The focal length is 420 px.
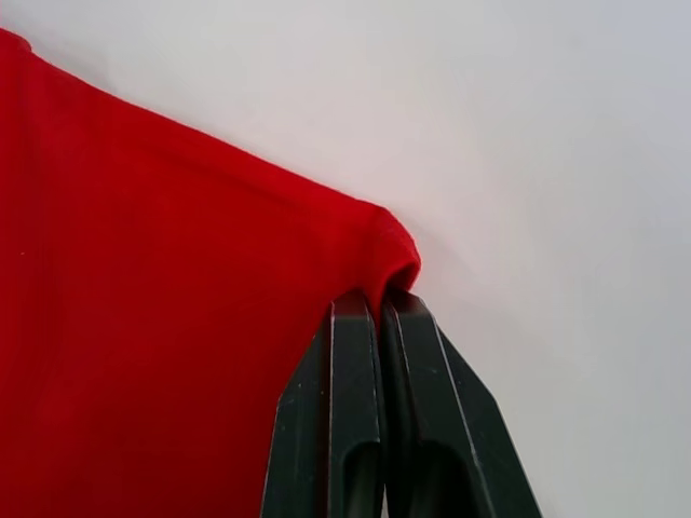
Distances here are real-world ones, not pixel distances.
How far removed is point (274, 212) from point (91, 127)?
0.060 metres

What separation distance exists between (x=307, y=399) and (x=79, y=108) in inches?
4.44

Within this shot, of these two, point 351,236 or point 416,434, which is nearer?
point 416,434

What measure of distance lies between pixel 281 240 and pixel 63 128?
0.238ft

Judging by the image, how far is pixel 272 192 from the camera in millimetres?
111

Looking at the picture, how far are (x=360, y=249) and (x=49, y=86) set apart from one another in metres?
0.104

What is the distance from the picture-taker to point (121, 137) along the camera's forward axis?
0.119 metres

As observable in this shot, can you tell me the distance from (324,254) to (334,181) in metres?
0.025

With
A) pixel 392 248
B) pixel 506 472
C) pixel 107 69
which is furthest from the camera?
pixel 107 69

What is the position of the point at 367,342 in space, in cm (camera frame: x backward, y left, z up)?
(-6.9, -0.4, -1.4)

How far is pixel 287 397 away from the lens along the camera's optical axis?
63 mm

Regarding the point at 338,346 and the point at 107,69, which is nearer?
the point at 338,346

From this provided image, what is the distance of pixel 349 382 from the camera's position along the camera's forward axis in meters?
0.062

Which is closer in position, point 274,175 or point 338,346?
point 338,346

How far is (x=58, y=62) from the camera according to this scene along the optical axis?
5.42 inches

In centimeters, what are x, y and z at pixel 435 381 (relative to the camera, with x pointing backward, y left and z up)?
(-6.3, -1.3, -1.9)

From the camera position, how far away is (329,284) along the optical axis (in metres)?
0.102

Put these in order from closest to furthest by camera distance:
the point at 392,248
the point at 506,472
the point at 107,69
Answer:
the point at 506,472
the point at 392,248
the point at 107,69

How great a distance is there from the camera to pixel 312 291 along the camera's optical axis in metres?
0.103

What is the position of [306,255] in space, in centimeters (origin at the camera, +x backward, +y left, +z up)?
(-10.6, 1.0, 0.0)

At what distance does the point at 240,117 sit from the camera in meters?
0.127

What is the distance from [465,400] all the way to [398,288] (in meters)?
0.029

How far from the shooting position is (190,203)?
11.2 centimetres
